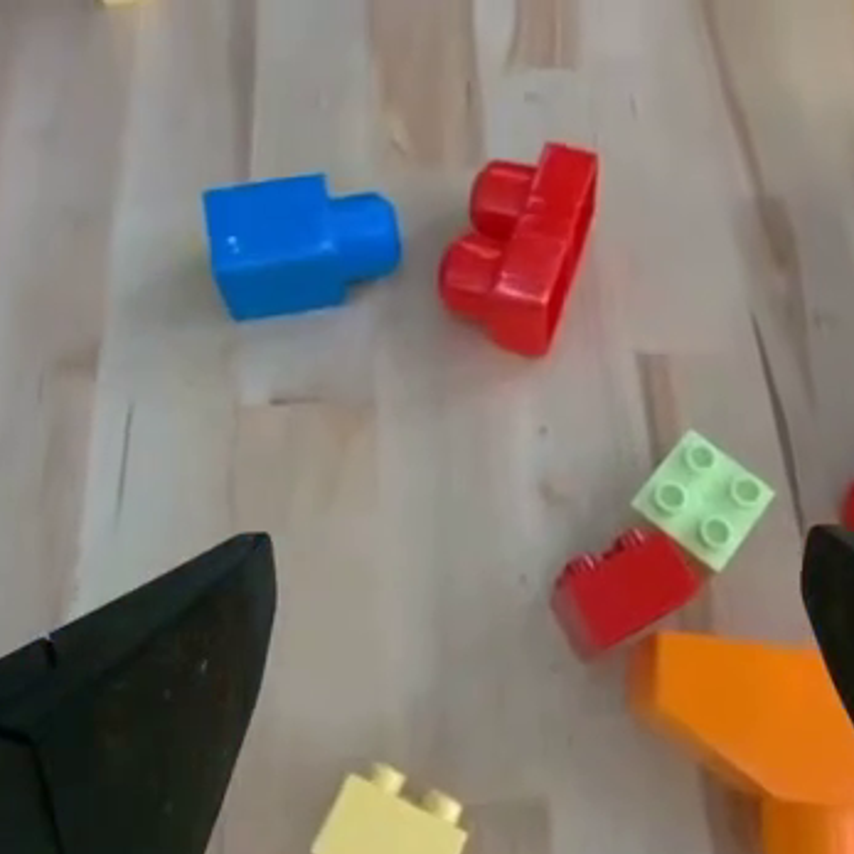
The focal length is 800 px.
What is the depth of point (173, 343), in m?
0.264
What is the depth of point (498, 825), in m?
0.216
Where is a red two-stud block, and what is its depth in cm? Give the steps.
Position in the image: (621, 589)
Edge pixels: (605, 555), (644, 627)
Span in pixels = √((644 − 605)² + (627 − 555)²) = 82 px
Physical span ≈ 2.1 cm
Depth = focal length × physical span ÷ span in pixels = 800 × 2.1 ÷ 82 = 20.5 cm
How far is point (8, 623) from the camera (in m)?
0.228
